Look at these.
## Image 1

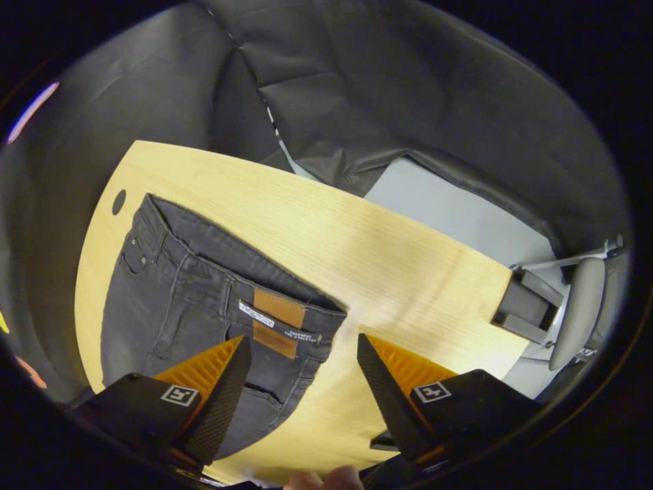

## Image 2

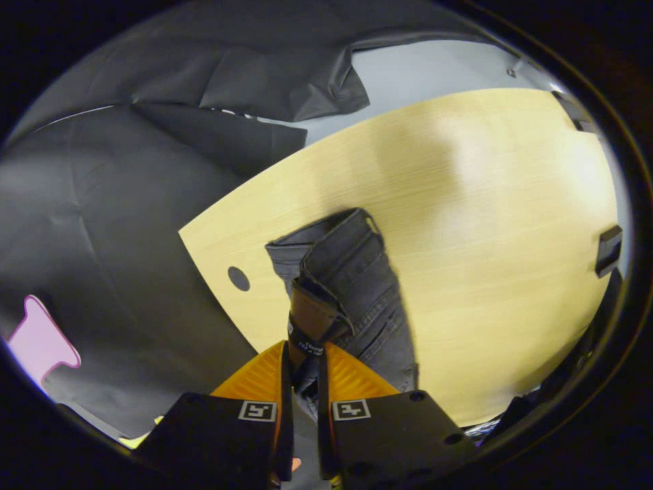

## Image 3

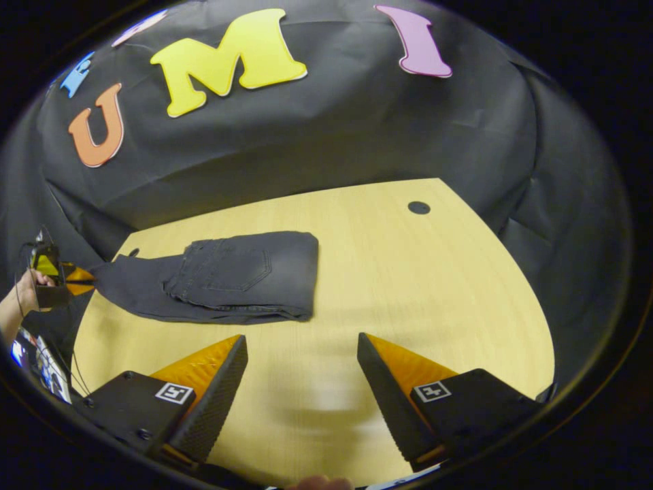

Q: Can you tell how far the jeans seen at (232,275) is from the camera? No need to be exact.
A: Roughly 0.30 m.
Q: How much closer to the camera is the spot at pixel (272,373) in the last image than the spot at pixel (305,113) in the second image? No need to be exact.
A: 0.55 m.
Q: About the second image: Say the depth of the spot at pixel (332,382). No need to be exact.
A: Roughly 0.08 m.
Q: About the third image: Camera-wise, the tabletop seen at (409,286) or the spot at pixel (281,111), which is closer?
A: The tabletop seen at (409,286).
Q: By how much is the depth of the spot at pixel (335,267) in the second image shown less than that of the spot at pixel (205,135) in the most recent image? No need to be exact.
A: 0.18 m.
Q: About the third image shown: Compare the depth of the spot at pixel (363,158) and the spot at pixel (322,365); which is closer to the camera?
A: The spot at pixel (322,365).
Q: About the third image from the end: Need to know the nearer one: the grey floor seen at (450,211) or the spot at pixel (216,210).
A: The spot at pixel (216,210).
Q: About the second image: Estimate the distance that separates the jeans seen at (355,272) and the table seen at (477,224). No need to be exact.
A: Roughly 0.14 m.
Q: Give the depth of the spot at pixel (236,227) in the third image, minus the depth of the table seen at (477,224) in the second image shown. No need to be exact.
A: 0.28 m.
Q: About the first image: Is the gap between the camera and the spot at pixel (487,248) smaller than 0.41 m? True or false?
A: False.
